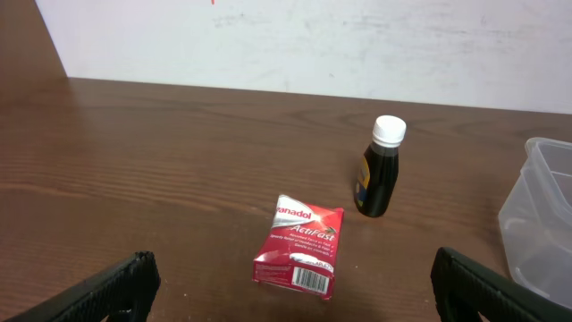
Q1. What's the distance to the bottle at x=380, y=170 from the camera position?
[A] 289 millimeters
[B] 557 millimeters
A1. A

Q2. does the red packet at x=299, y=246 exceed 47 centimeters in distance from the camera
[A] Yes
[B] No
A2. B

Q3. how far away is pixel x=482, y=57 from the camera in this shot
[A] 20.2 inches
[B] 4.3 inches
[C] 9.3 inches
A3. A

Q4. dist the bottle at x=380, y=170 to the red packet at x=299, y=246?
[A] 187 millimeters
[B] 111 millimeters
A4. B

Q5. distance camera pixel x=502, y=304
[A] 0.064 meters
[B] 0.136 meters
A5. A

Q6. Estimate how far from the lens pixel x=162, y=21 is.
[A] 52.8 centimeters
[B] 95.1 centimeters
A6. A

